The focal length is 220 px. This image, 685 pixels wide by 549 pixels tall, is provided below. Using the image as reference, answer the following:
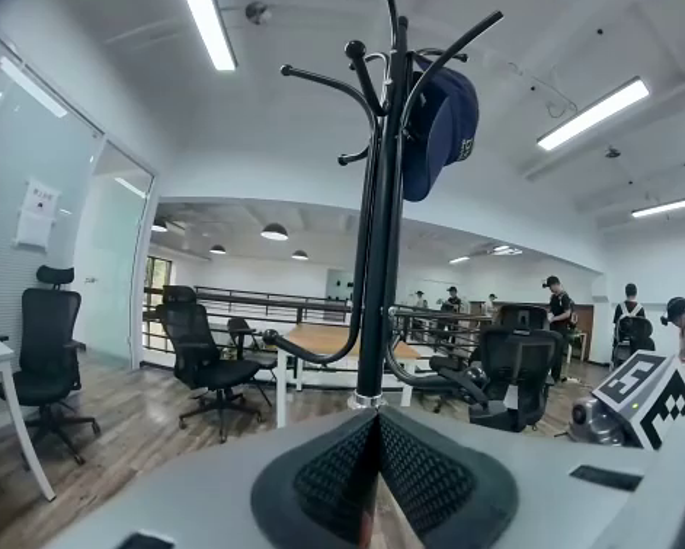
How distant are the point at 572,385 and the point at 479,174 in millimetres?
3681

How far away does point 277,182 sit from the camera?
2.591 m

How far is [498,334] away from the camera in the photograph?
1119 mm

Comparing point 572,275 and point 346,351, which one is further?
point 572,275

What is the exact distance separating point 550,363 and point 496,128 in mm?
3004

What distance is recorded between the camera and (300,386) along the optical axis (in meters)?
2.250

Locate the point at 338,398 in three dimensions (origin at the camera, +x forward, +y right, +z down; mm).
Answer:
(2166, -81, 1327)

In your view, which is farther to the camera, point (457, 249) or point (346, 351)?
point (457, 249)

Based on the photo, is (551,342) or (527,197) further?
(527,197)

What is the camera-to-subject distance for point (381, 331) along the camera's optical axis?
0.804 ft

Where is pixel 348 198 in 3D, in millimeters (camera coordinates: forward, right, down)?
(2625, 56, -919)

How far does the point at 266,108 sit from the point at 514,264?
506.3cm

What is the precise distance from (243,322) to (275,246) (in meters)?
2.567

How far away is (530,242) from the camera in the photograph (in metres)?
2.733

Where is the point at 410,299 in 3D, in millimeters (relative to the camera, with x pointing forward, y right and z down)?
(3976, 1284, 462)

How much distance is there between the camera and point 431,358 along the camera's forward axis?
7.417 ft

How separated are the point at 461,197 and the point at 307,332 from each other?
2.651 metres

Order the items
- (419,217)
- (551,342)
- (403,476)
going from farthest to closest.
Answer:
(419,217) > (551,342) > (403,476)

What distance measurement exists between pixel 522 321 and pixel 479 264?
3.365 metres

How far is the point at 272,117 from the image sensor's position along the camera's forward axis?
252.7 centimetres

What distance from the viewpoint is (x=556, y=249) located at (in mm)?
2752

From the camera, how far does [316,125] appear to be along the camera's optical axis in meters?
2.580

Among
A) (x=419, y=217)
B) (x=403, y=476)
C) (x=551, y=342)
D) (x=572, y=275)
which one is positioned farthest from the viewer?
(x=572, y=275)
